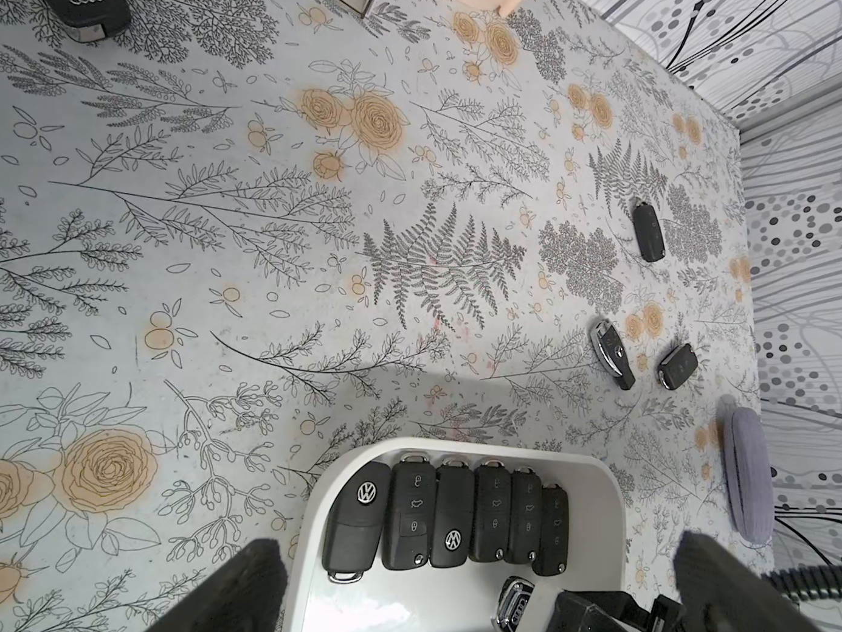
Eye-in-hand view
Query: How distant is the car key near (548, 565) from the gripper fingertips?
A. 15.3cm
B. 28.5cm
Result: B. 28.5cm
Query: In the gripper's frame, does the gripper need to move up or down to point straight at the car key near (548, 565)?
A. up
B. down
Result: B. down
